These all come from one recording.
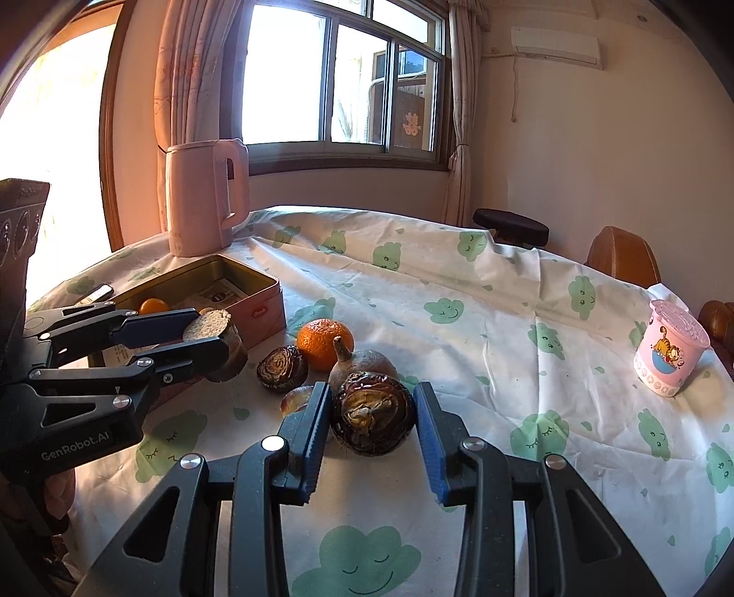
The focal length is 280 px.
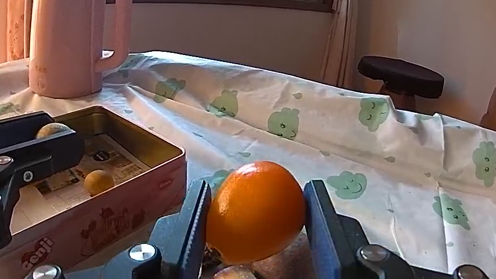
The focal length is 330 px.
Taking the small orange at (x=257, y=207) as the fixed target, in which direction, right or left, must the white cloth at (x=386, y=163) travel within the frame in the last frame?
left
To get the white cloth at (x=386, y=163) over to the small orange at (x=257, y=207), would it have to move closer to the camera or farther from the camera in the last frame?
closer
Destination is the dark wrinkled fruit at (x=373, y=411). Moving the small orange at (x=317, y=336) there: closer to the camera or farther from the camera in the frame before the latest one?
closer
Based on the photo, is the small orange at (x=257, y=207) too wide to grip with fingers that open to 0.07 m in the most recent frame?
no
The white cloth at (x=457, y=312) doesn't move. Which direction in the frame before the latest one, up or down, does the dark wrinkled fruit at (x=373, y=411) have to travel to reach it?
up
